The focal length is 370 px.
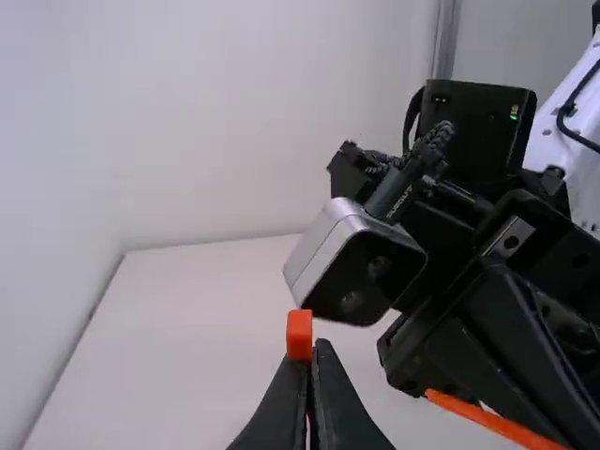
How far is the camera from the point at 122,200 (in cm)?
88.1

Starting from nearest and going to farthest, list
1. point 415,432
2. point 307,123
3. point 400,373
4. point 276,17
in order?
point 400,373
point 415,432
point 276,17
point 307,123

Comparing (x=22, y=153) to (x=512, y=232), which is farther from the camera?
(x=22, y=153)

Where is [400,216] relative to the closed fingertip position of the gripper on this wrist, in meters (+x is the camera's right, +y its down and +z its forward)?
(0.035, -0.039, 0.044)

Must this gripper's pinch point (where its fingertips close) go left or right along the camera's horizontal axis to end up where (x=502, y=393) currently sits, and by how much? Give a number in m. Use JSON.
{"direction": "right", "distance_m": 0.063}

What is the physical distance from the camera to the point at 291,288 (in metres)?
0.140

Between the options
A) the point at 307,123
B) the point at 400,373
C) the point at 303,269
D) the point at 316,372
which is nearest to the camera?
the point at 316,372

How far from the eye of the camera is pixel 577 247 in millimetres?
147

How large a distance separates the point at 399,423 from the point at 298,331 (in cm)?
47.5

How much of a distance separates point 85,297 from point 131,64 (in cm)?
48.6

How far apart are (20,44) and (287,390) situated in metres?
0.771

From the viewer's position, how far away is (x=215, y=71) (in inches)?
31.22

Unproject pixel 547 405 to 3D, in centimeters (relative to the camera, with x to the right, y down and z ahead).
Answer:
(7.2, 5.3, 10.8)

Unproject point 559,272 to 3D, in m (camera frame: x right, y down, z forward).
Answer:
(0.104, 0.018, 0.150)

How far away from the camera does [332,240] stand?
5.08 inches

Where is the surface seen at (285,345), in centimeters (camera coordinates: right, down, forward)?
(-3.8, 19.6, 61.3)

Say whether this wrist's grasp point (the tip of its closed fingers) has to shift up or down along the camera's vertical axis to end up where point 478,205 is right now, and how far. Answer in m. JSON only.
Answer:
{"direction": "up", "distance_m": 0.046}

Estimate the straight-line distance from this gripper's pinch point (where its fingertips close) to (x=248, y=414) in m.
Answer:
0.463

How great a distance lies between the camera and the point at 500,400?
0.119 meters

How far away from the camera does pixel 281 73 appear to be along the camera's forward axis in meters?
0.817

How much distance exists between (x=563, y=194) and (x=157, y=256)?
85.3cm

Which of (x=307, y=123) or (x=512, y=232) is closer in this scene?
(x=512, y=232)

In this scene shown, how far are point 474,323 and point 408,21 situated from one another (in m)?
0.858

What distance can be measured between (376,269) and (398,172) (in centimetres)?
3.6

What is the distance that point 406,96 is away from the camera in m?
0.886

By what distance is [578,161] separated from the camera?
10.32 inches

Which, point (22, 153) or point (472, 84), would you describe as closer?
point (472, 84)
